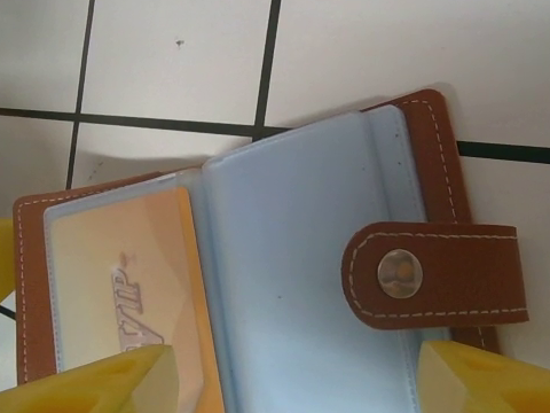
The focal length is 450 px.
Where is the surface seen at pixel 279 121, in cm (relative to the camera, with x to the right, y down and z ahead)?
(0.1, -2.8, 14.9)

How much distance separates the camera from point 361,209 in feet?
0.402

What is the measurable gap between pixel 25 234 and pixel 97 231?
30 millimetres

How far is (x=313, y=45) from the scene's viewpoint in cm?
14.3

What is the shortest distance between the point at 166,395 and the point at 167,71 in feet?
0.414

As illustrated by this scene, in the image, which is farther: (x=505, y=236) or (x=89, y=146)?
(x=89, y=146)

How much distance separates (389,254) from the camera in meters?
0.105

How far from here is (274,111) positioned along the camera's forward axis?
0.150 metres

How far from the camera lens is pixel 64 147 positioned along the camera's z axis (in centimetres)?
20.9

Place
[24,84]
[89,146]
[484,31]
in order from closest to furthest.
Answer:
1. [484,31]
2. [89,146]
3. [24,84]

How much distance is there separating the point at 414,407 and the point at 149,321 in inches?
3.39

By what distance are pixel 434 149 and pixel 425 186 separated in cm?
1.0

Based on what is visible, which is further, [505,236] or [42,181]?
[42,181]

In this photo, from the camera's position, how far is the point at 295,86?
0.146m

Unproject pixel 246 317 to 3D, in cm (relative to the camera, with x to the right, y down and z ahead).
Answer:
(-0.8, 3.4, 13.9)

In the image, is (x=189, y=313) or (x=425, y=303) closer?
(x=425, y=303)

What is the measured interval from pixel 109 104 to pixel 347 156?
4.61 inches

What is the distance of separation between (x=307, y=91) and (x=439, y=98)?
0.138ft

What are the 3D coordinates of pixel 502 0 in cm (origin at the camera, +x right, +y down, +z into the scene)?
(5.9, -5.3, 11.4)

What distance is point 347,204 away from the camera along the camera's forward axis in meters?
0.125

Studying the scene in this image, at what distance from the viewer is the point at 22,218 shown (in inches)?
6.58

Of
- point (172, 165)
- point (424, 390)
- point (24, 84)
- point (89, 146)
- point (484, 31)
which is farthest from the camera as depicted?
point (24, 84)

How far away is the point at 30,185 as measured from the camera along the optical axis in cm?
22.3
